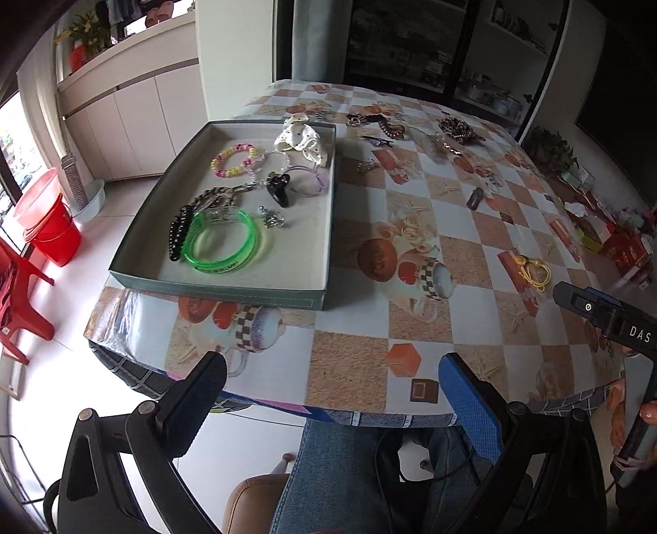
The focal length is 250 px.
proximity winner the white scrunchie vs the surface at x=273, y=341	The surface at x=273, y=341.
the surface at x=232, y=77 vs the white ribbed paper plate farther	No white ribbed paper plate visible.
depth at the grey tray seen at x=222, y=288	179 mm.
